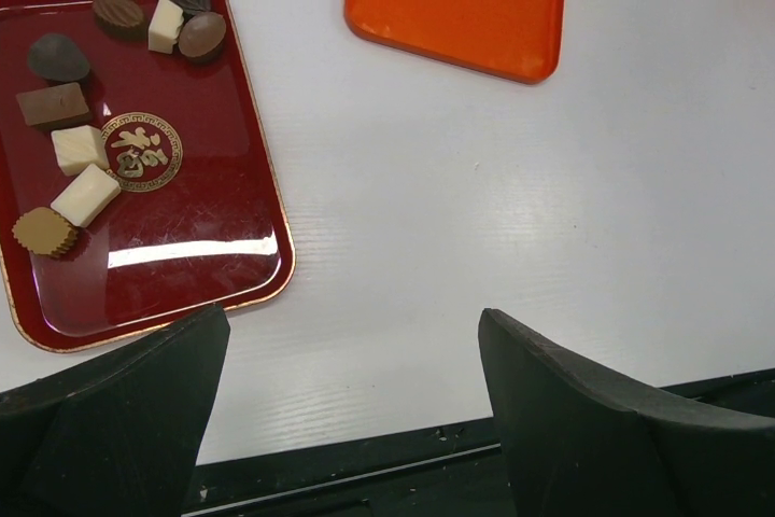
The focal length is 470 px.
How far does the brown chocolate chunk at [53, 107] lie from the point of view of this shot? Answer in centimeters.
Around 28.7 cm
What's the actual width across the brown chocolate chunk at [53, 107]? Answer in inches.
Around 1.0 in
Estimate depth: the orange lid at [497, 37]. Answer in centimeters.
Around 38.8 cm
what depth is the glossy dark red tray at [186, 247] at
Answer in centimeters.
Around 31.2 cm
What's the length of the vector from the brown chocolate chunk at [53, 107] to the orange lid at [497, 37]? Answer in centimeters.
Around 33.3 cm
